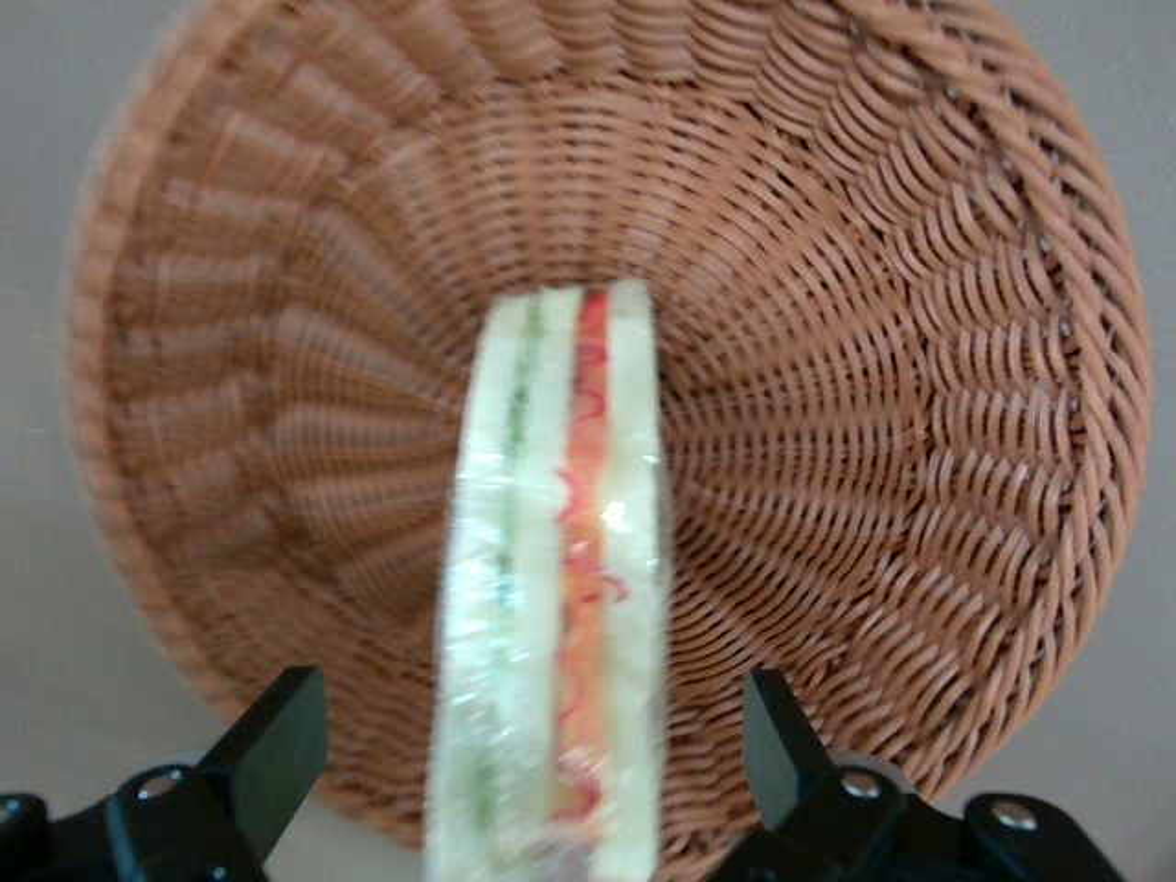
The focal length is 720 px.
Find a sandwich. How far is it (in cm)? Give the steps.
Position in the image: (554, 627)
Edges: (441, 577), (669, 586)
Size in pixels = √((669 − 441)² + (586 − 577)²) = 228 px
Actual size ≈ 5.2 cm
Depth = focal length × actual size ÷ size in pixels = 720 × 5.2 ÷ 228 = 16.4 cm
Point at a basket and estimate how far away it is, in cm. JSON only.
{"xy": [882, 368], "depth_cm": 21.5}
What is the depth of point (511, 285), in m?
0.22
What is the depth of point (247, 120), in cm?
19.1
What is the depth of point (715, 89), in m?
0.20
